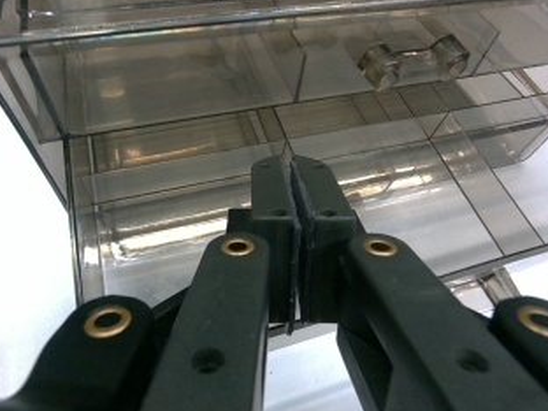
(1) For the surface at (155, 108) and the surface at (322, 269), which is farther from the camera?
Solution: the surface at (155, 108)
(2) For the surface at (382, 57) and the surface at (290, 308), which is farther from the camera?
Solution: the surface at (382, 57)
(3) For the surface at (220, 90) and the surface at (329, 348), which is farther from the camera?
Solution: the surface at (329, 348)
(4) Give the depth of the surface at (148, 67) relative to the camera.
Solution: 10.0cm
